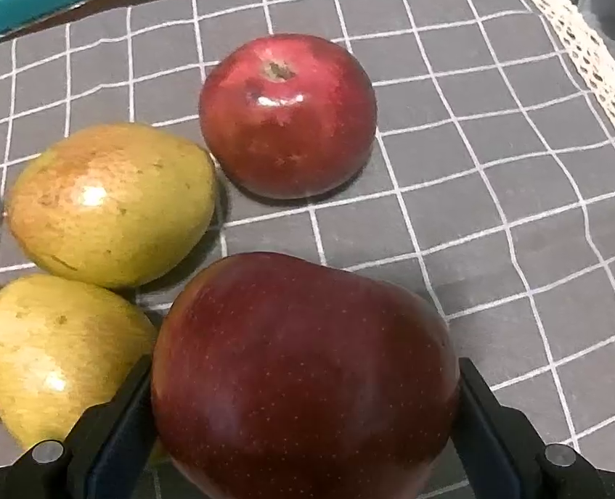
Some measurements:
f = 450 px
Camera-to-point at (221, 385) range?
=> 3.2 inches.
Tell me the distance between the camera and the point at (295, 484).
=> 3.0 inches.
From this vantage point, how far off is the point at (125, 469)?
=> 3.1 inches.
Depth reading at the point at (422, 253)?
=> 7.3 inches.
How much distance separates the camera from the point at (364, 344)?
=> 3.2 inches.
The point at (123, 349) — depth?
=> 5.0 inches.
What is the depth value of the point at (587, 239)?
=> 6.8 inches.
